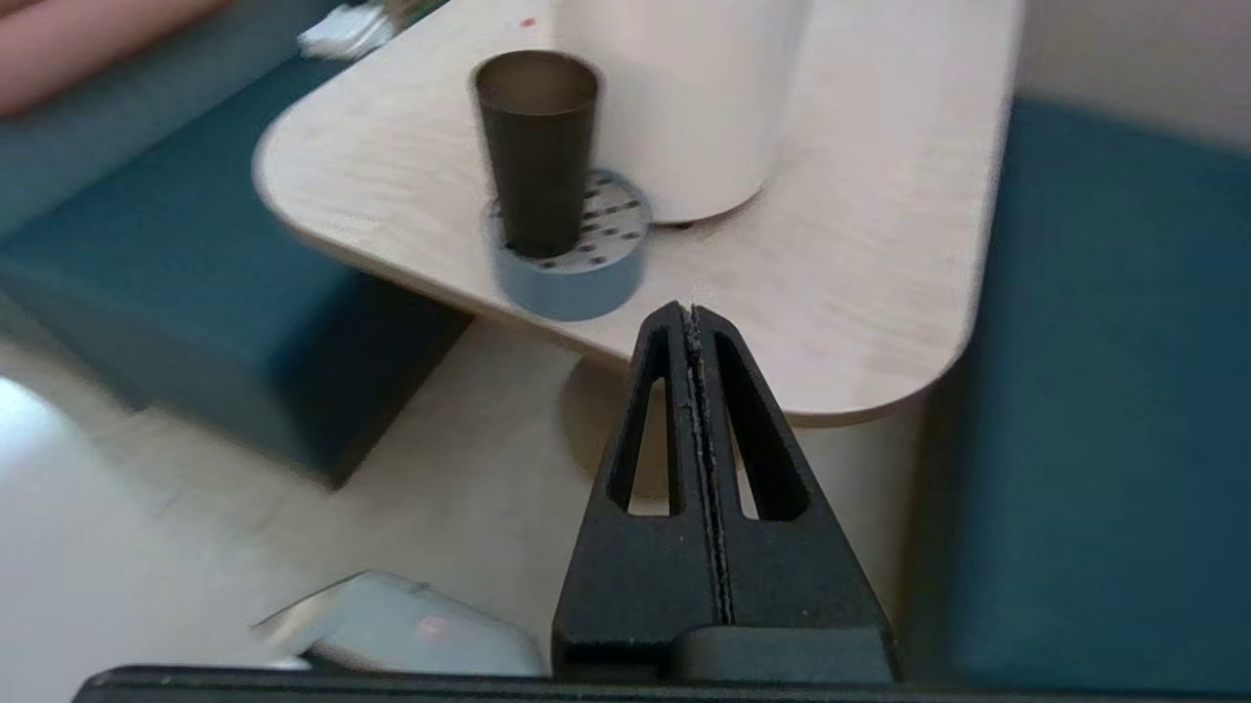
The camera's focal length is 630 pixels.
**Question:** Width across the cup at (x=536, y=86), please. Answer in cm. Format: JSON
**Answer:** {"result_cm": 6.2}

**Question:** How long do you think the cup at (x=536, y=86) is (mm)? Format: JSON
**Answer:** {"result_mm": 127}

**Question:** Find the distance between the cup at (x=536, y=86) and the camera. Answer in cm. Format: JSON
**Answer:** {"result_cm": 39.0}

